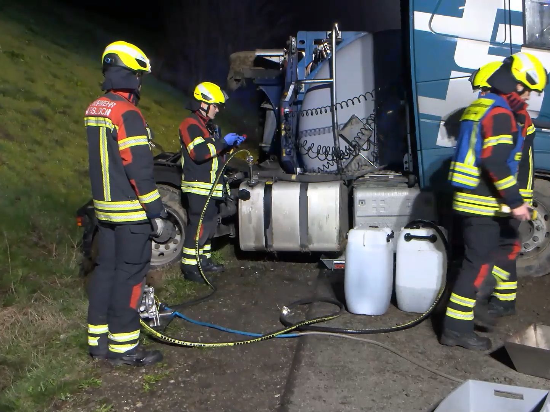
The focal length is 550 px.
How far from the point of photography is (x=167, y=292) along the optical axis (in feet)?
16.3

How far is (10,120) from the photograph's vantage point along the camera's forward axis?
720cm

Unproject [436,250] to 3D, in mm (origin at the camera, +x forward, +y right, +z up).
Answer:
(4173, 1241, -345)

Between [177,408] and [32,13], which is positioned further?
[32,13]

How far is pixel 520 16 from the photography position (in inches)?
173

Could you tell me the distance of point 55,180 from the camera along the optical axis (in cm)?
664

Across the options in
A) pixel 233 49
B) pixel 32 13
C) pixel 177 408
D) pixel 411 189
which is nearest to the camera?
pixel 177 408

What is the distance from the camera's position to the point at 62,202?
250 inches

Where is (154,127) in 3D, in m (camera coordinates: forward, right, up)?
(9.38, -2.02, 1.31)

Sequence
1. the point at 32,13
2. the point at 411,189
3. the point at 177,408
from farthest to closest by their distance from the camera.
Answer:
the point at 32,13
the point at 411,189
the point at 177,408

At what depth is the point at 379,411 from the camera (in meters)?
3.08

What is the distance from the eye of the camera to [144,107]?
10025 millimetres

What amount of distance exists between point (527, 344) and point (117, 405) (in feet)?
8.56

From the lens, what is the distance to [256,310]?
15.0 feet

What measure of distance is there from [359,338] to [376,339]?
0.14 metres

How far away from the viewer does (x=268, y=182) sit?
539 cm

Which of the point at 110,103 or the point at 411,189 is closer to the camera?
the point at 110,103

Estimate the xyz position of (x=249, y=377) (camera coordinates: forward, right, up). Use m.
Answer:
(3.50, -0.16, -1.09)

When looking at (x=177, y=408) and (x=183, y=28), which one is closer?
(x=177, y=408)

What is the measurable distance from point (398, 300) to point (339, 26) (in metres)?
9.80

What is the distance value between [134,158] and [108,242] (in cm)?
59

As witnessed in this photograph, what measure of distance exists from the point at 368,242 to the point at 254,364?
4.17 feet

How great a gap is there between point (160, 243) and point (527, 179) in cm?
342
